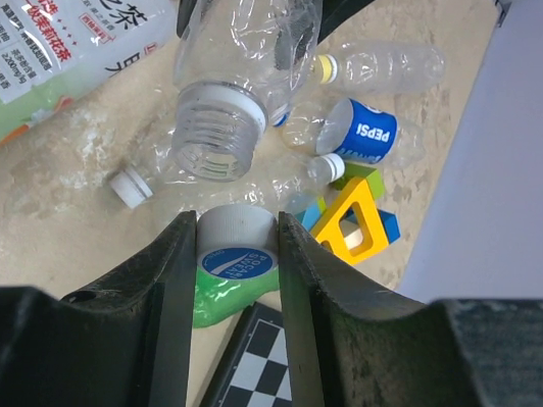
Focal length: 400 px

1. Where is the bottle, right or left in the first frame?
left
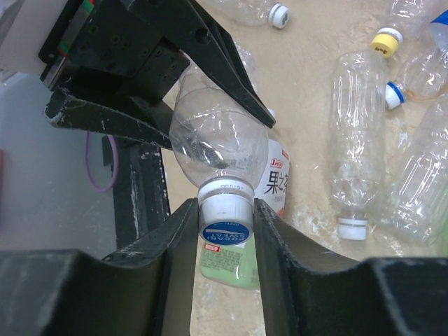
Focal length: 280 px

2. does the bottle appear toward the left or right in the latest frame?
right
